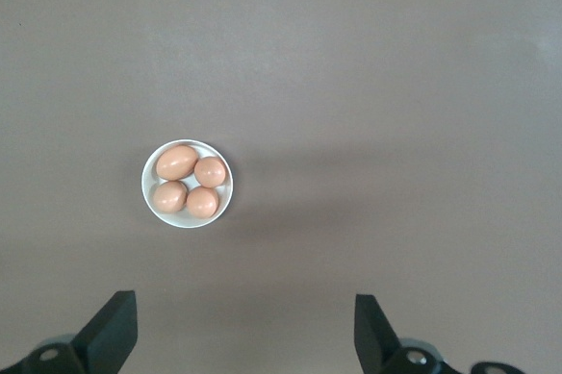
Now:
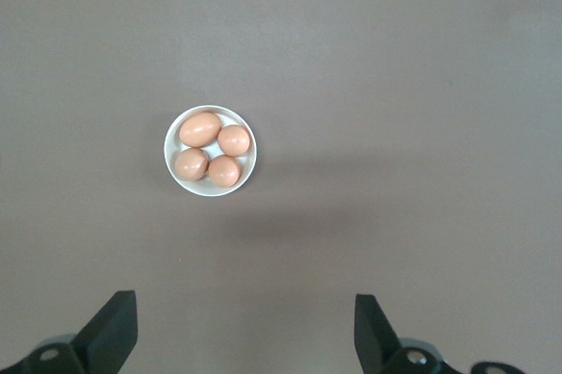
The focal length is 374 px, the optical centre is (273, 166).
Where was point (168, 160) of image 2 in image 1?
[146, 194]
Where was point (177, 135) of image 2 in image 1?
[154, 169]
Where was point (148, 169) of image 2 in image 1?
[128, 203]
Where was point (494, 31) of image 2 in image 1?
[458, 51]
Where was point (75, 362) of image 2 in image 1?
on the gripper
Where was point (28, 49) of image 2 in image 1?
[1, 91]
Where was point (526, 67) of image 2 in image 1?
[492, 84]
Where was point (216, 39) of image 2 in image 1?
[187, 73]
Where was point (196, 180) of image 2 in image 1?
[176, 212]
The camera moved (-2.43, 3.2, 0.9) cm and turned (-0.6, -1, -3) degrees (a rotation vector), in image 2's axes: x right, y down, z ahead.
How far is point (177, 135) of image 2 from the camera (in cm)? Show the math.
Same point in image 1: (154, 169)
Lens distortion: small
With the camera's turn undone = (154, 169) rotated by (0.6, 1, 3) degrees = (161, 159)
Disparity in y = 159 − 135 = 24 px
Pixels from centre = 159 − 166 = -7 px
Depth = (focal length × move down − pixels from centre × move ahead) ÷ disparity = (374 × 3.2 − (-7) × 0.9) ÷ 24 = (1196.8 − (-6.3)) ÷ 24 = 1203.1 ÷ 24 = 50.1 cm
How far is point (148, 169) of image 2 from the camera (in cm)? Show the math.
Same point in image 1: (128, 203)
Lens distortion: small
With the camera's turn undone = (128, 203) rotated by (0.6, 1, 3) degrees = (134, 191)
Disparity in y = 191 − 169 = 22 px
Pixels from centre = 191 − 166 = 25 px
Depth = (focal length × move down − pixels from centre × move ahead) ÷ disparity = (374 × 3.2 − 25 × 0.9) ÷ 22 = (1196.8 − 22.5) ÷ 22 = 1174.3 ÷ 22 = 53.4 cm
